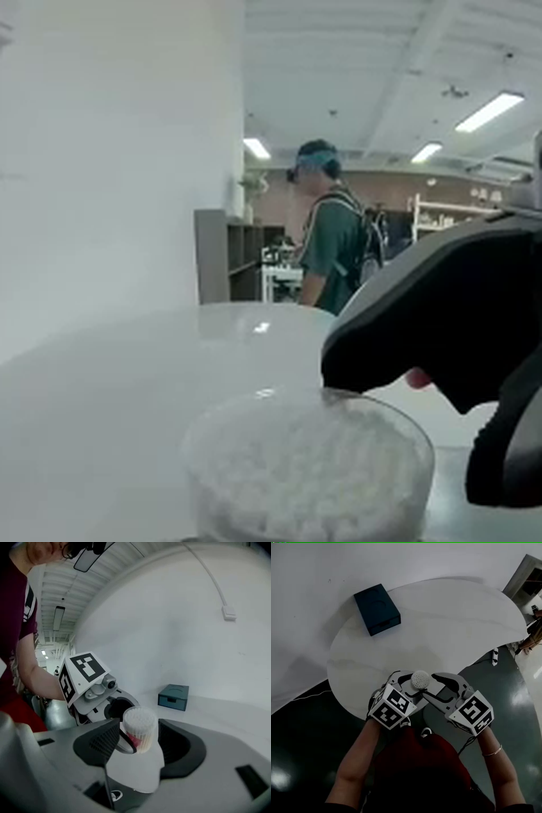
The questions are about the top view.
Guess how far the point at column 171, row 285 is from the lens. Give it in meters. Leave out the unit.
1.258
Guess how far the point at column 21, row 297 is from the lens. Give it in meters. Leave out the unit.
0.575
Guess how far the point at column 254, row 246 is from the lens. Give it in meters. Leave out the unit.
2.096
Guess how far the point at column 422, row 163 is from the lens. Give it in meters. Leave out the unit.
4.678
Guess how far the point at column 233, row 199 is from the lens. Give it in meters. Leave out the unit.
2.155
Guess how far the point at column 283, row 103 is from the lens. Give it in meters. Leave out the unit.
4.263
